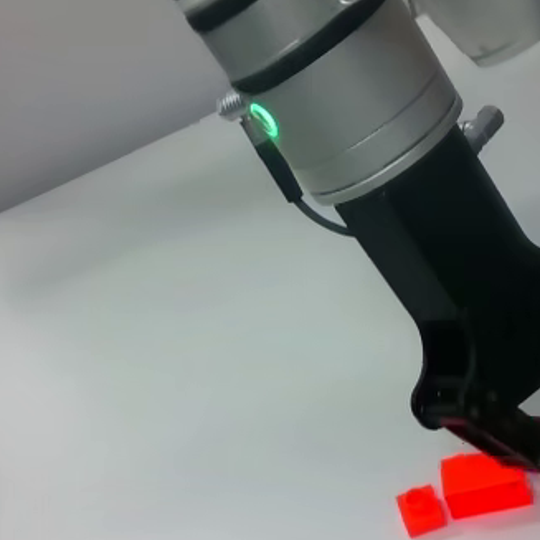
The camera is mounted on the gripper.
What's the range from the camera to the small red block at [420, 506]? Somewhere near 0.396 m.
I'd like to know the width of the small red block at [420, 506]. Around 0.016 m, I'd say.
